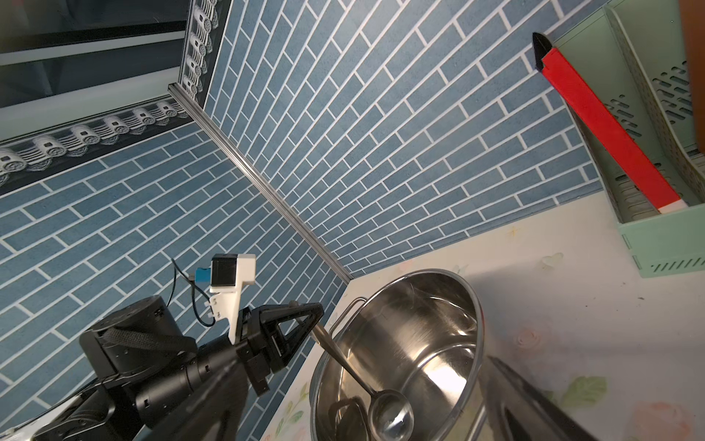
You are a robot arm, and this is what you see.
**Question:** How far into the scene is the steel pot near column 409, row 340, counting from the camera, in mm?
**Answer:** 457 mm

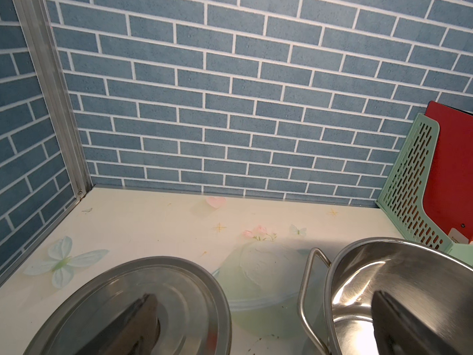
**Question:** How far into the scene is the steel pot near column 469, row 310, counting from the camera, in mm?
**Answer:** 287 mm

